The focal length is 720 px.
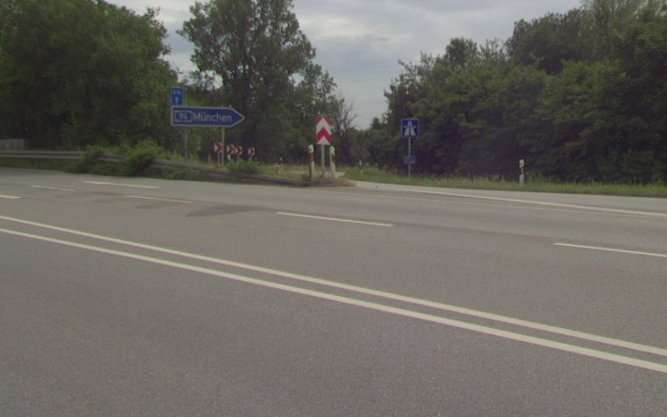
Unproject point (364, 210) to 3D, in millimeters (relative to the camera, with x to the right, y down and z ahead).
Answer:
(613, 29, 13855)

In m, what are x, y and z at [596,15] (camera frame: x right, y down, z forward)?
(17.09, -12.15, 44.32)

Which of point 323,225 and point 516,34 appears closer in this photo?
point 323,225

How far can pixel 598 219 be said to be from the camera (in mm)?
11746

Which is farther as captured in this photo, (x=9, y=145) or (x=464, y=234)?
(x=9, y=145)

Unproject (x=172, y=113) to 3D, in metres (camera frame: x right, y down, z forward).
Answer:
(-6.80, -4.00, 31.34)

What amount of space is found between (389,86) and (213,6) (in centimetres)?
2370

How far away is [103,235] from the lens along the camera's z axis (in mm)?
11138

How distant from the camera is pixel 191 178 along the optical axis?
23246 mm

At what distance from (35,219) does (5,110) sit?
28.7m

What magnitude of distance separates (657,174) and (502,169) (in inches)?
367

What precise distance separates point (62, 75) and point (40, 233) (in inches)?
888

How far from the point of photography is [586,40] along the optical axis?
147ft

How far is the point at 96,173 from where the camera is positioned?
27.5m

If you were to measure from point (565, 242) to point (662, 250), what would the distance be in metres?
1.30

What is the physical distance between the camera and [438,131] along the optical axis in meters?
37.9

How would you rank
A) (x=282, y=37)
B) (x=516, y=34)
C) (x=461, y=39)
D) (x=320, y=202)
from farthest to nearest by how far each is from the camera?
(x=282, y=37) > (x=461, y=39) > (x=516, y=34) > (x=320, y=202)

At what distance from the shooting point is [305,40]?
241 feet

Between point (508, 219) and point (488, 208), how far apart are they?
5.69 ft

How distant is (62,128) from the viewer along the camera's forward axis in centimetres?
3523

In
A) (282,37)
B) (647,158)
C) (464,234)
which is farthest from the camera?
(282,37)

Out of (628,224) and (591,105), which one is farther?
(591,105)

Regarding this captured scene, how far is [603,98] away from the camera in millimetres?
30028
